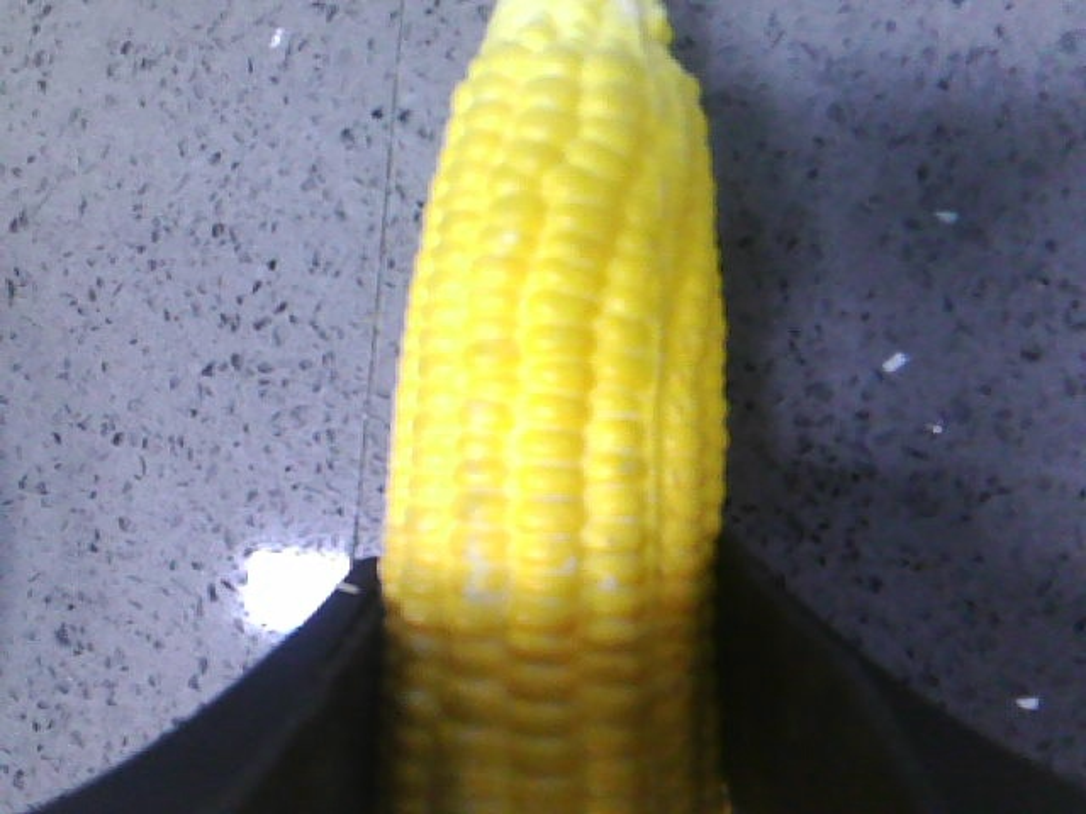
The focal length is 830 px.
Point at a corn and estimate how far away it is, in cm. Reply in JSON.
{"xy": [555, 473], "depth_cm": 9.5}
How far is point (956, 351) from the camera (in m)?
0.132
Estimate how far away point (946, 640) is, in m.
0.130
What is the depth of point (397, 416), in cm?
11.2
